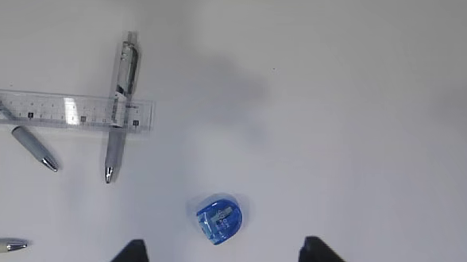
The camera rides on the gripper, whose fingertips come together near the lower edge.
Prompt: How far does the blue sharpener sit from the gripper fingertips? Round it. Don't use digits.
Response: Ten inches

